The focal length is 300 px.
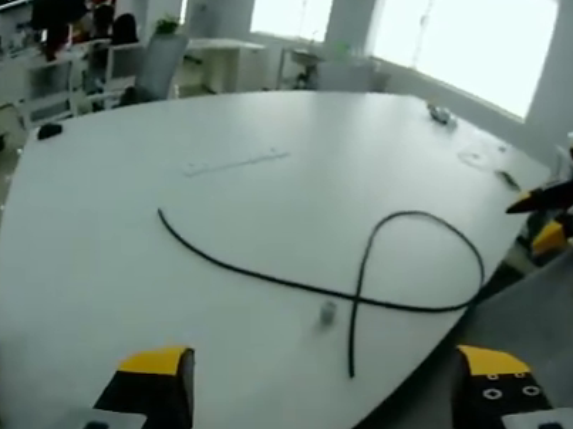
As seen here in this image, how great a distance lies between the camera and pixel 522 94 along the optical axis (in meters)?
1.631

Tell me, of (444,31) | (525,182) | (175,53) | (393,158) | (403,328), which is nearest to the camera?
(403,328)

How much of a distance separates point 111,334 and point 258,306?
0.671 ft

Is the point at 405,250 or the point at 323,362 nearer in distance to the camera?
the point at 323,362

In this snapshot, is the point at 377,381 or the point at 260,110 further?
the point at 260,110

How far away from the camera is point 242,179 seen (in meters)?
0.651

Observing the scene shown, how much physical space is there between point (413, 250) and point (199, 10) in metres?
6.083

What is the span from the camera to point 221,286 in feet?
1.348

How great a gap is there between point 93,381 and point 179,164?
0.516 metres

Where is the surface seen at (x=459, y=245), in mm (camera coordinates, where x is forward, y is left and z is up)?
(562, -367, -65)

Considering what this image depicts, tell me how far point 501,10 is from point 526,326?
8.231 ft

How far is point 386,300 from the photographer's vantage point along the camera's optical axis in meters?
0.426

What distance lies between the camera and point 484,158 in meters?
1.120

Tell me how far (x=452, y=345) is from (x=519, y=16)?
2.483 meters

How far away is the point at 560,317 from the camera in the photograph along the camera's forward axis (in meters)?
0.214

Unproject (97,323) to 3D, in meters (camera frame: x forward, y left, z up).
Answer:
(0.321, 0.254, -0.140)

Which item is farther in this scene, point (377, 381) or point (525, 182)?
point (525, 182)

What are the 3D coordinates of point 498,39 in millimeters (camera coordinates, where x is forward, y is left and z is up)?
(1608, -1595, 1397)

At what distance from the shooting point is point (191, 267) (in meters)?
0.430

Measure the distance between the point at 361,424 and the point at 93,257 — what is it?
448 mm

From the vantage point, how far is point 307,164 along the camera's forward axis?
758 mm

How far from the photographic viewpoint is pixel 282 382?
1.006 ft

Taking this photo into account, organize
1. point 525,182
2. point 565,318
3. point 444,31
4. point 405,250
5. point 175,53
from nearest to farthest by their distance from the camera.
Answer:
1. point 565,318
2. point 405,250
3. point 525,182
4. point 175,53
5. point 444,31
